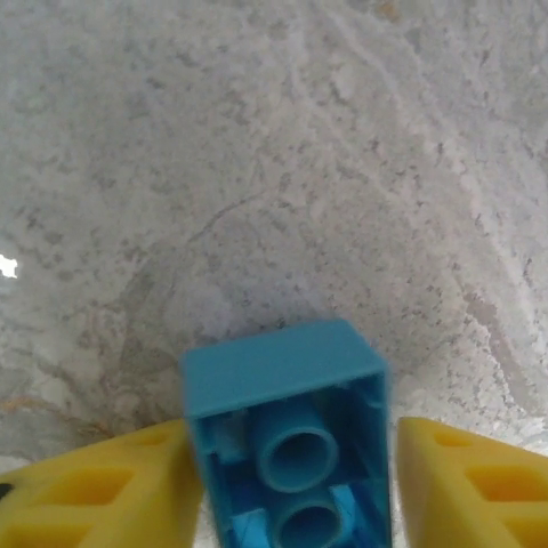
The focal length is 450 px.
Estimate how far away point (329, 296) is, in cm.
9.0
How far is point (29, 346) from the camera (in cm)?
7.8
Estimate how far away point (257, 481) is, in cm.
8.0
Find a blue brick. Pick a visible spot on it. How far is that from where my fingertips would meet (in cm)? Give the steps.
Where the fingertips would meet: at (299, 443), depth ≈ 9.3 cm
Blue brick: at (285, 404), depth ≈ 7.5 cm
Forward = object depth - fingertip depth = 7.5 - 9.3 = -1.8 cm
Right of the fingertips ≈ -0.3 cm
Down from the fingertips ≈ -1.3 cm
Total distance = √(forward² + right² + down²) = √((-1.8)² + (-0.3)² + (-1.3)²) = 2.2 cm
